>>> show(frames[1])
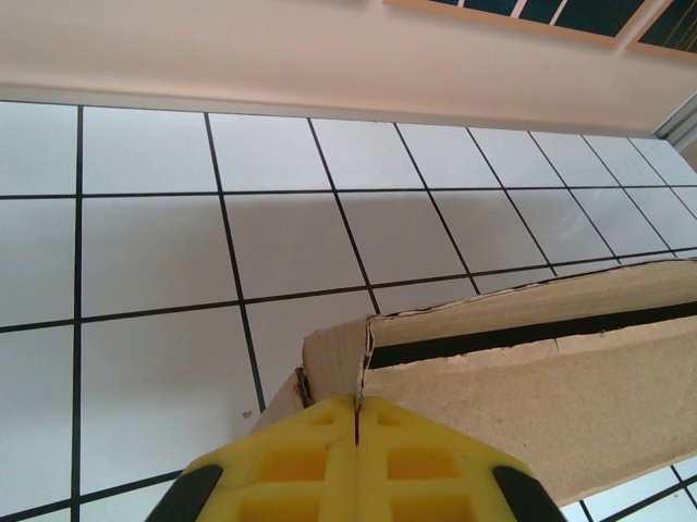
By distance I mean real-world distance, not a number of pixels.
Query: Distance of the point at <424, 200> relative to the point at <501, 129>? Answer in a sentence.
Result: I get 19.9 centimetres.
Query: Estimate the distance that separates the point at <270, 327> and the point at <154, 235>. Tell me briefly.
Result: Around 10.8 centimetres, point to point.
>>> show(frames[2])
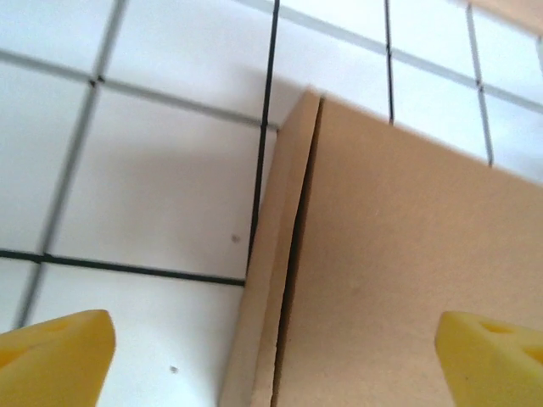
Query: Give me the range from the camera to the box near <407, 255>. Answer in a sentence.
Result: The box near <407, 255> sits about 16.2 centimetres away.
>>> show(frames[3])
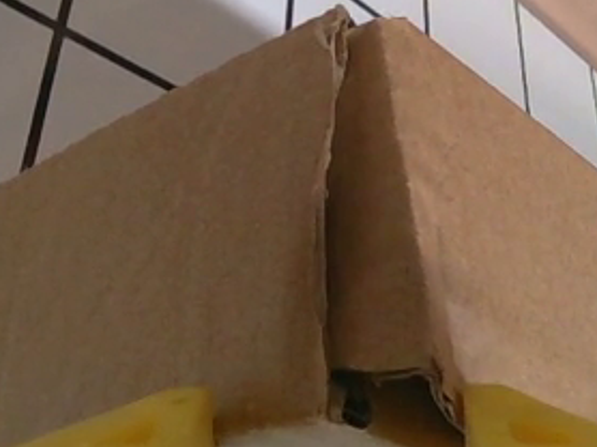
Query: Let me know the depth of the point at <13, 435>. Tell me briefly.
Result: Roughly 12.5 centimetres.
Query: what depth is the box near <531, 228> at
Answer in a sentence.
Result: I'd estimate 11.3 centimetres.
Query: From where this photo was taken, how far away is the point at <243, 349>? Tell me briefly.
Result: Roughly 9.6 centimetres.
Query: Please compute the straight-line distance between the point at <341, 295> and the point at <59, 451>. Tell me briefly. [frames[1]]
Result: roughly 19.5 centimetres
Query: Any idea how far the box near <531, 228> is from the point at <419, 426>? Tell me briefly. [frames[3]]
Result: About 3.5 centimetres apart.
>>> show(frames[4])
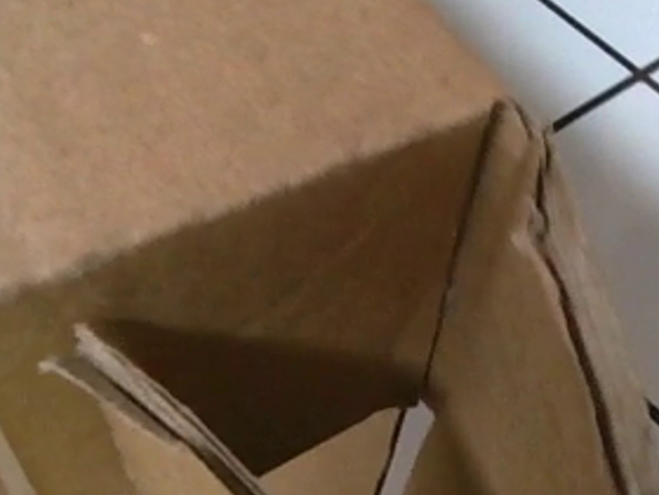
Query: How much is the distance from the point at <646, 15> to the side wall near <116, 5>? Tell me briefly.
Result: Roughly 29.6 centimetres.
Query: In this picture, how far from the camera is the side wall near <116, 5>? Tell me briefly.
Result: Close to 8.4 centimetres.
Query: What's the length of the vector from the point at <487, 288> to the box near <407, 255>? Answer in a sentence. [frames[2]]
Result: I'd say 5.1 centimetres.
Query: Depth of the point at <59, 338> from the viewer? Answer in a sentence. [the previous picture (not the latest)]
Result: That's 12.5 centimetres.
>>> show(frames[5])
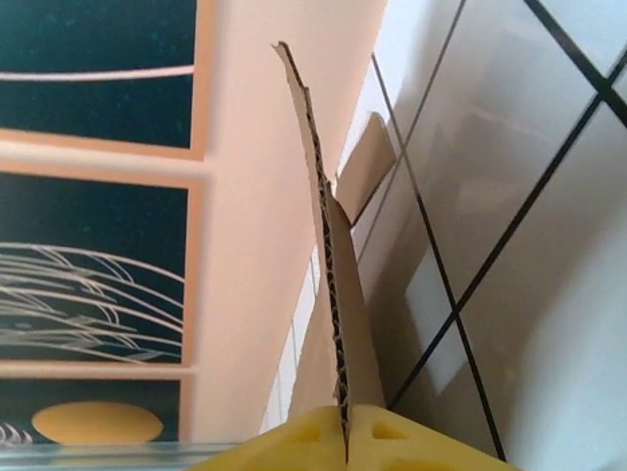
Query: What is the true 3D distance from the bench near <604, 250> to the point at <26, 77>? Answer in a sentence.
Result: The distance is about 38.7 centimetres.
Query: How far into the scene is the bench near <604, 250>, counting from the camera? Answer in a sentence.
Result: Its depth is about 13.0 centimetres.
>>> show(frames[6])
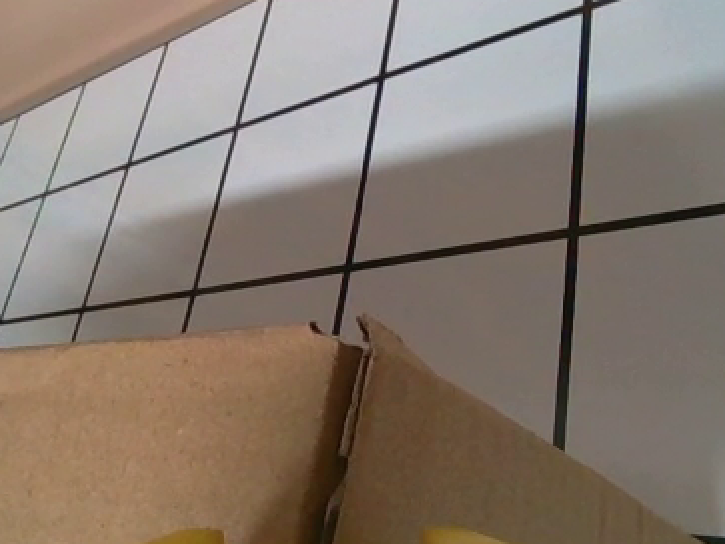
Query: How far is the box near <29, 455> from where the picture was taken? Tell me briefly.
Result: Looks like 13.4 centimetres.
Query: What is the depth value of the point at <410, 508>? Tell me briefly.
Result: Close to 10.8 centimetres.
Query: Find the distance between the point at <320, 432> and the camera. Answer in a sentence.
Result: That's 9.9 centimetres.
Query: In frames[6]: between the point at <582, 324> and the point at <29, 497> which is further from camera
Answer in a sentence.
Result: I think the point at <582, 324>.
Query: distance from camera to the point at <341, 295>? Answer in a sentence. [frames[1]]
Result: The camera is 32.8 centimetres from the point at <341, 295>.
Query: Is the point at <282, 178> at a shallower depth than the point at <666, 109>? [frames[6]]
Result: No
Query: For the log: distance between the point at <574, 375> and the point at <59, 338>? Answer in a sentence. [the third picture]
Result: It's about 7.1 centimetres.
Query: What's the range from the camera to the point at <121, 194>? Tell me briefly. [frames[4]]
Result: Somewhere near 7.3 centimetres.
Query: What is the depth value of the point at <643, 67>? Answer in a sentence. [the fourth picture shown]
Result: It's 32.2 centimetres away.
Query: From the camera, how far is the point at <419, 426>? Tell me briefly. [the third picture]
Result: About 9.1 centimetres from the camera.
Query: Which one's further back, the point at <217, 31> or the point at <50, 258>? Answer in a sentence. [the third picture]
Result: The point at <217, 31> sits farther back.
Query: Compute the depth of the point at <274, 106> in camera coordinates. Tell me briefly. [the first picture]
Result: 43.3 centimetres from the camera.
